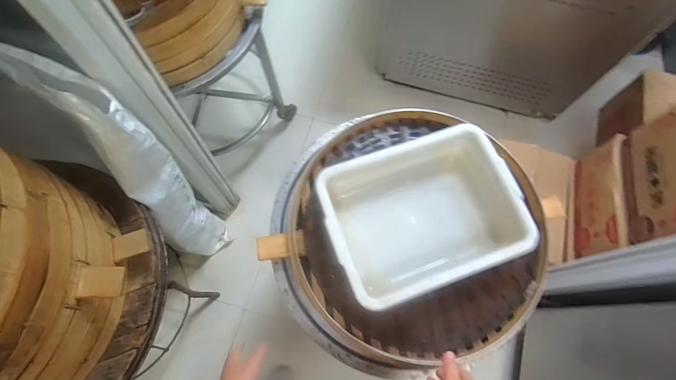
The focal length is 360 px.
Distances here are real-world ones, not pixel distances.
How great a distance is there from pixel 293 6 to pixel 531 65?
57.21 inches

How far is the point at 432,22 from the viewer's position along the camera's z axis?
1305mm

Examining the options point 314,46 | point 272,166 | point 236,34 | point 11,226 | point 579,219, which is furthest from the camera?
point 314,46

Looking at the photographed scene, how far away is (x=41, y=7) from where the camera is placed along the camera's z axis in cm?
49.3

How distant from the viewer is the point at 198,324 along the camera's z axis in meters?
1.286

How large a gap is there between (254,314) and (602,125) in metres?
1.719

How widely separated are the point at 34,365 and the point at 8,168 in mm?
289

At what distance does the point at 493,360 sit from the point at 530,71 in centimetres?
108.1

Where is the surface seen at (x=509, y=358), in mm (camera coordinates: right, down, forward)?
(584, 574, 1236)

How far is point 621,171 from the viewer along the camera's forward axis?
3.494ft

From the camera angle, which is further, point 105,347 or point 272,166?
point 272,166

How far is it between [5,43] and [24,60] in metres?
0.061

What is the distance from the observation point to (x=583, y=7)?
111.5 centimetres

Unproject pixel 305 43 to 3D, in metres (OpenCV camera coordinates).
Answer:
(-0.209, -0.949, 2.346)

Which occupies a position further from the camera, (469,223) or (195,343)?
(195,343)

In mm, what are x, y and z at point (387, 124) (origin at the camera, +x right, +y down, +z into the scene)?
(113, -149, 824)

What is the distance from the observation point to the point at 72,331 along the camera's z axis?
0.593 m

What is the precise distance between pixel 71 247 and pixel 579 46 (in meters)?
1.530

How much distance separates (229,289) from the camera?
133.7cm

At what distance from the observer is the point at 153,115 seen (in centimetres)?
76.8

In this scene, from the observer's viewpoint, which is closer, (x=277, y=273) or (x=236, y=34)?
(x=277, y=273)

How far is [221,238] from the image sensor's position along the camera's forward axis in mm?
1374

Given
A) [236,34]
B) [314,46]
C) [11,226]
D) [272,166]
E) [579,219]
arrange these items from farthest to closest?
[314,46]
[272,166]
[579,219]
[236,34]
[11,226]
